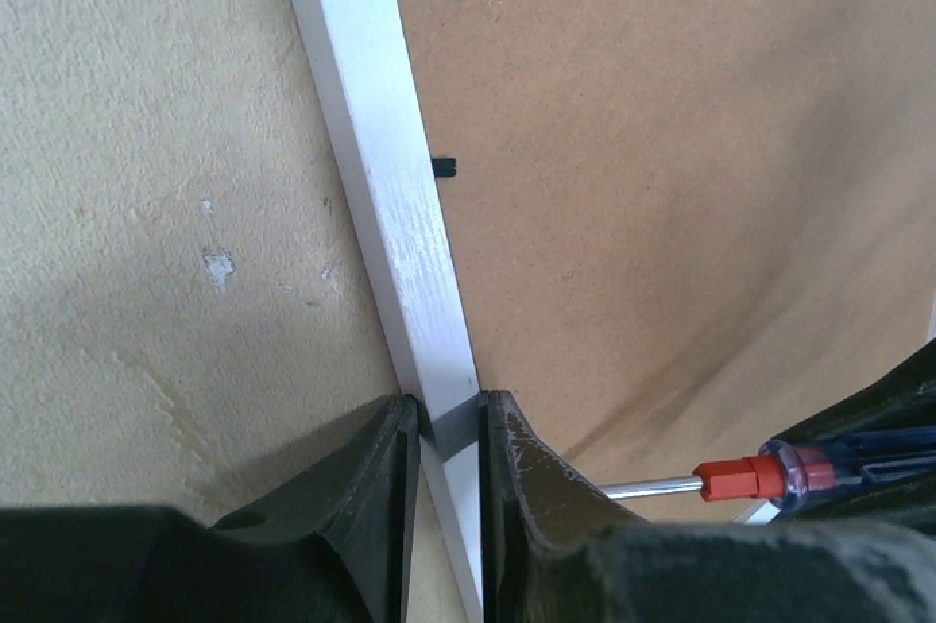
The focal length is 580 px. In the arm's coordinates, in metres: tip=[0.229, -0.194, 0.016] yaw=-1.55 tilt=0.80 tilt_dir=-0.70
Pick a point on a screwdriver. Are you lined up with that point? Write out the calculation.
Screwdriver: pixel (828, 468)
Where the gripper would land if lowered straight down: (451, 402)
Offset right in the picture ≈ 0.098 m
Offset up in the picture ≈ -0.027 m
Picture right, in the arm's axes = (cos(yaw), sin(yaw)) = (cos(-1.55), sin(-1.55)) = (0.021, -1.000)
Picture up, in the arm's axes = (-sin(yaw), cos(yaw)) = (1.000, 0.021)
Move = offset right * picture right + offset up * picture up = 0.098 * (0.021, -1.000) + (-0.027) * (1.000, 0.021) = (-0.025, -0.099) m
New position = tip + move = (0.229, -0.194) + (-0.025, -0.099) = (0.204, -0.293) m
Length of the move = sqrt((-0.025)^2 + (-0.099)^2) = 0.102 m
Lined up (within 0.02 m)? 0.102 >= 0.02, so no
